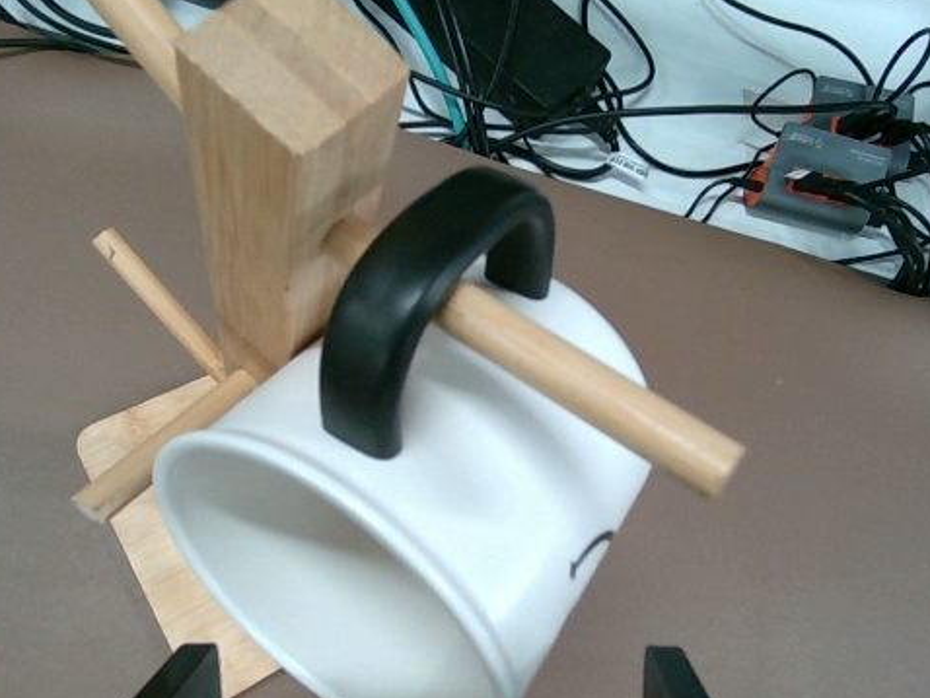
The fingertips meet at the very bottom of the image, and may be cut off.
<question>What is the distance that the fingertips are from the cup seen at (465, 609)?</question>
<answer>Approx. 4.4 centimeters.</answer>
